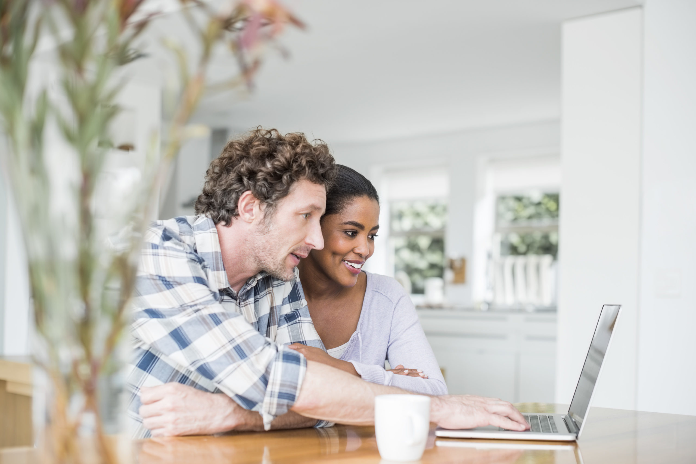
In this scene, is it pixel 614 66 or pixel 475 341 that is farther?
pixel 475 341

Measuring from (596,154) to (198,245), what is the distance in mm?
2741

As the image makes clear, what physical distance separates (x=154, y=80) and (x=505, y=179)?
3.46 meters

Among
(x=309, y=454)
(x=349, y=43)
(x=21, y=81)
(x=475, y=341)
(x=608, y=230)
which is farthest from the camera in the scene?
(x=475, y=341)

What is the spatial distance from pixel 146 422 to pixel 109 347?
0.74 meters

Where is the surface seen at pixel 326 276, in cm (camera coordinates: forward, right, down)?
(192, -6, 13)

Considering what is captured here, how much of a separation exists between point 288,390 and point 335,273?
0.79m

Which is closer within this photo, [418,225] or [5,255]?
[5,255]

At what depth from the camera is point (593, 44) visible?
362 centimetres

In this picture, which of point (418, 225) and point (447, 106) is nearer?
point (447, 106)

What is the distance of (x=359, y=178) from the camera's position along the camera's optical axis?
192 cm

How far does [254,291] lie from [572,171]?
250cm

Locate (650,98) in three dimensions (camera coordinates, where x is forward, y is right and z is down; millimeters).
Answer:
(3365, 1551, -687)

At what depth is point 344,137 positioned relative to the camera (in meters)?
7.11

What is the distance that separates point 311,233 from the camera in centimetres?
159

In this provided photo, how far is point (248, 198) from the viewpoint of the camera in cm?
154

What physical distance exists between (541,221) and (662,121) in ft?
10.4

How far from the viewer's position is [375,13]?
149 inches

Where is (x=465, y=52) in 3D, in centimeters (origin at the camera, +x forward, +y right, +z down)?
(435, 78, -119)

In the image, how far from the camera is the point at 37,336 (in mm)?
464

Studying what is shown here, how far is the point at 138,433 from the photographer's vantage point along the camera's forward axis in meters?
1.30

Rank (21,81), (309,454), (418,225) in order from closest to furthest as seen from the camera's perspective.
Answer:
(21,81), (309,454), (418,225)

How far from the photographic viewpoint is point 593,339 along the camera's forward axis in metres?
1.43
